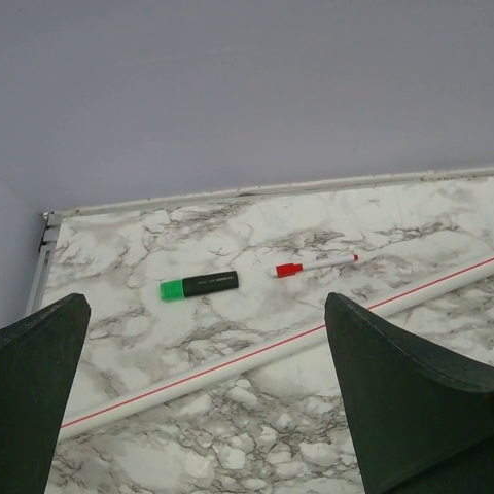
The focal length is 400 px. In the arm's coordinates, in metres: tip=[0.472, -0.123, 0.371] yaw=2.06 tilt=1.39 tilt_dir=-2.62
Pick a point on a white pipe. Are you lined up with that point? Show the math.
White pipe: pixel (466, 273)
Spot straight below the gripper: (275, 421)
Gap right in the image ≈ 0.241 m
Gap up in the image ≈ 0.157 m
Image right, in the arm's axes = (cos(yaw), sin(yaw)) = (cos(2.06), sin(2.06)) = (-0.470, 0.883)
Image up, in the arm's axes = (-sin(yaw), cos(yaw)) = (-0.883, -0.470)
Move = gap right × image right + gap up × image up = 0.241 × (-0.470, 0.883) + 0.157 × (-0.883, -0.470) = (-0.252, 0.139) m
Goal = tip + move = (0.472, -0.123) + (-0.252, 0.139) = (0.220, 0.016) m
Distance to move = √((-0.252)² + 0.139²) = 0.288 m
Lined up (within 0.02 m)? 0.288 ≥ 0.02, so no
